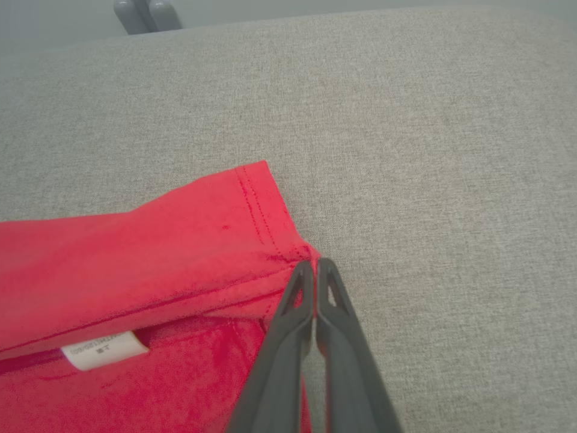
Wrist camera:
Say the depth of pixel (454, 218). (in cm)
16.0 cm from the camera.

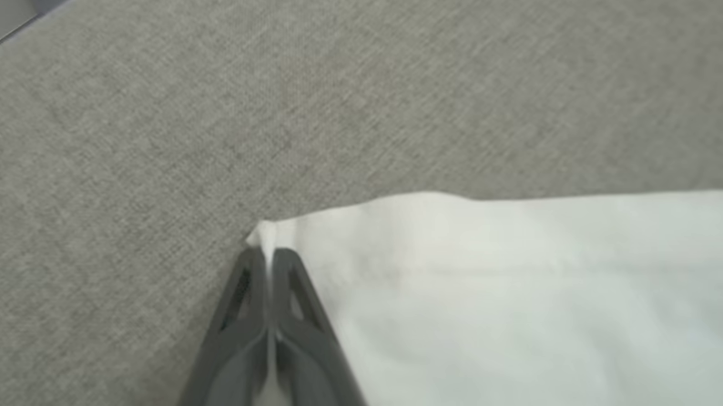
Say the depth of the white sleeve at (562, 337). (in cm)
9.8 cm from the camera.

